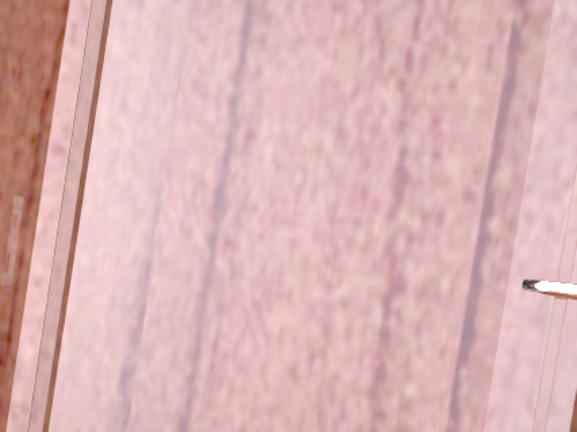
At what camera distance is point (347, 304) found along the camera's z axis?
992 millimetres

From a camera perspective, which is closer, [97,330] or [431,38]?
[431,38]

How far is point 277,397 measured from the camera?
1.00 m

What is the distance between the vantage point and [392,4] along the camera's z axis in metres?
1.00

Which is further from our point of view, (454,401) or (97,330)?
(97,330)

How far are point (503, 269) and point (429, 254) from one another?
6 cm

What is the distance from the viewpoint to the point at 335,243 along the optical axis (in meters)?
1.00

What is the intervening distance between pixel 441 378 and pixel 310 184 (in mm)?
193

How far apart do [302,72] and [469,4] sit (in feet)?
0.47

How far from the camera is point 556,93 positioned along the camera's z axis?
95 cm

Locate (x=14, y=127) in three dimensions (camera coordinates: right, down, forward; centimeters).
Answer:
(-26, -8, 112)

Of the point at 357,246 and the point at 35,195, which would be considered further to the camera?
the point at 35,195

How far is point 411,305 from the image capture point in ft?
3.19

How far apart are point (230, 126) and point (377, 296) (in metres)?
0.20

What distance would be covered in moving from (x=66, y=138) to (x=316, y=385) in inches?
13.0

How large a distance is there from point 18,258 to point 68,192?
8cm

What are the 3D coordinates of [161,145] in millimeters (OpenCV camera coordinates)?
(-113, -63, 1064)

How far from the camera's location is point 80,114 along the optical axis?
43.4 inches

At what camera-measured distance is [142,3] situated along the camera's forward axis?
1084 millimetres

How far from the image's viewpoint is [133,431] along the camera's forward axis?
1.05 m

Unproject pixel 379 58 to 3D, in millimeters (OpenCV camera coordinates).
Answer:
(72, -127, 1003)
